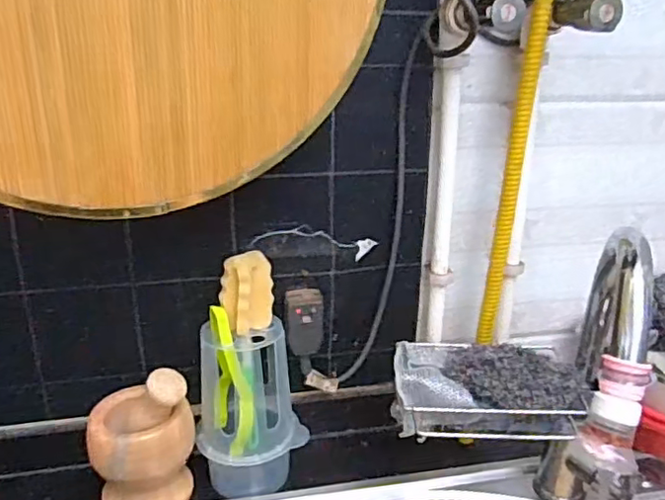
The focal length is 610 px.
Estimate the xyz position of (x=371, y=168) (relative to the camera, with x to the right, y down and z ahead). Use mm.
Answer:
(43, -89, 664)

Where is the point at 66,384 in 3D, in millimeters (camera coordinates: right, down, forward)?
(-302, 153, 687)

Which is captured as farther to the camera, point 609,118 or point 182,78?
point 609,118

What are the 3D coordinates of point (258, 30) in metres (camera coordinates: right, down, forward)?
(-0.060, -0.178, 0.491)

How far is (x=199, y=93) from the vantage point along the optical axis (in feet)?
1.602

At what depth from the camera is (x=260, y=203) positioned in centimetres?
65.1

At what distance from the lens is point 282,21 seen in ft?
1.630

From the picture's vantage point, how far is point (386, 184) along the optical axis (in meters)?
0.670

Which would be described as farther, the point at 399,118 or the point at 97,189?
the point at 399,118

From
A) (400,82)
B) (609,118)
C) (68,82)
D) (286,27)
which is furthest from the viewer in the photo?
(609,118)

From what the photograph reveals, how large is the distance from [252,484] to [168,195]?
0.352m

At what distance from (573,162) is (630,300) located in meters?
0.348

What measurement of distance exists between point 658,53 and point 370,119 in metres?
0.347

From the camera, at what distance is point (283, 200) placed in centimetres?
65.8

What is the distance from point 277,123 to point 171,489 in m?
0.401

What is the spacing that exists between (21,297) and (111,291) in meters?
0.092

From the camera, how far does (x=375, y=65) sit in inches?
24.47

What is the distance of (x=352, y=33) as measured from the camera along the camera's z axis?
0.530m

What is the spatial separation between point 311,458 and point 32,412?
1.049 ft

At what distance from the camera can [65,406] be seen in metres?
0.691

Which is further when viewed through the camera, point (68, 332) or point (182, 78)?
point (68, 332)

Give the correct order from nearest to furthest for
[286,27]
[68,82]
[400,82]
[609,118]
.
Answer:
[68,82] < [286,27] < [400,82] < [609,118]

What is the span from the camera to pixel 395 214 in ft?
2.242
